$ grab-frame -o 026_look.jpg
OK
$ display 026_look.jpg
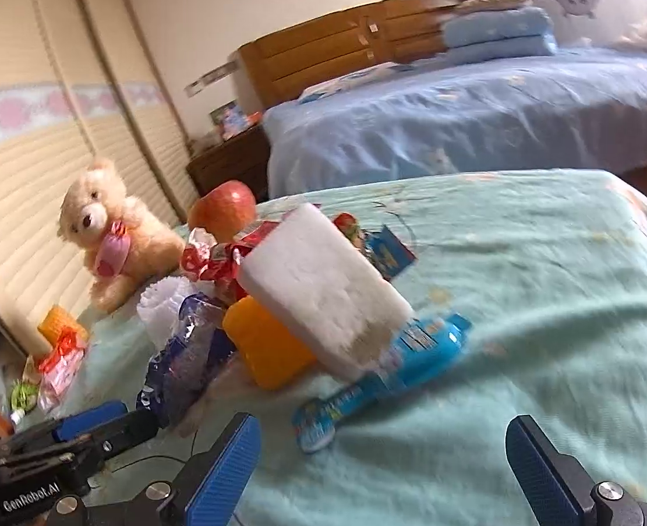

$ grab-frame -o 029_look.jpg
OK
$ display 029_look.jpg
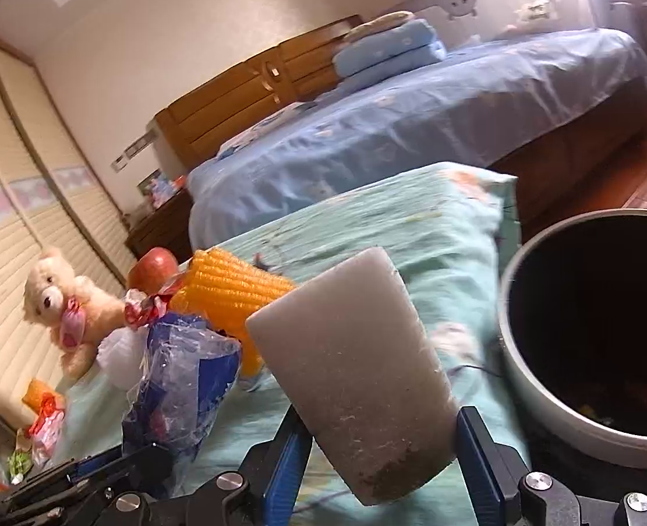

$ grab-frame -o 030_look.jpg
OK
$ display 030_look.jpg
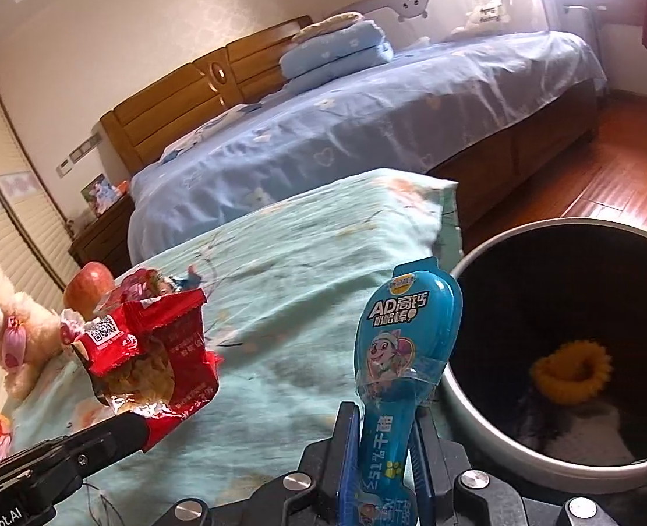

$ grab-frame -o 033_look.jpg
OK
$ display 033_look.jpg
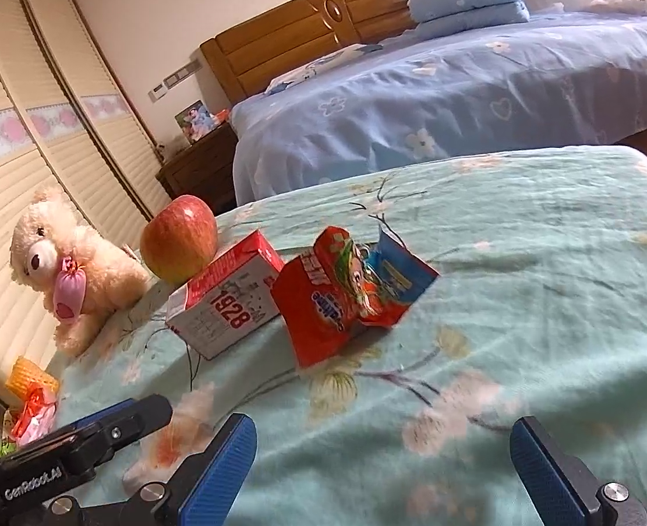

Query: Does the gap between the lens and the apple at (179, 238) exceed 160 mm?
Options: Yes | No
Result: Yes
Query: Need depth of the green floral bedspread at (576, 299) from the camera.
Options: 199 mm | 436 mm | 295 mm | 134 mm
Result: 134 mm
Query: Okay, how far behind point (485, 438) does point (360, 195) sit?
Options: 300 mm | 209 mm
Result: 209 mm
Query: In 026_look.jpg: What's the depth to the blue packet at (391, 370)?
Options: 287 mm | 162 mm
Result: 162 mm
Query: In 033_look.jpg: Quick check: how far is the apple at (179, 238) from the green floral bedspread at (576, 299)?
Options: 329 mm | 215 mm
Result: 329 mm
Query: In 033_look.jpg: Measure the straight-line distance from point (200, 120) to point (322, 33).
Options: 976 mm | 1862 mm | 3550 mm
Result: 976 mm
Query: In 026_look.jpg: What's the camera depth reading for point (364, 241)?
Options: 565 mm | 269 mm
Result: 269 mm
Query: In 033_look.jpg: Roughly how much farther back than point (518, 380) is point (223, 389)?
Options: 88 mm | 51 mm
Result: 88 mm
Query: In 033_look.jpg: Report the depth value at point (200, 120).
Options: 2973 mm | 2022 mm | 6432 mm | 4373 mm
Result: 2022 mm
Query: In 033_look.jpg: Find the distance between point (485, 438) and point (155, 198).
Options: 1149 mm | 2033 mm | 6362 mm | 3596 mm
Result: 2033 mm
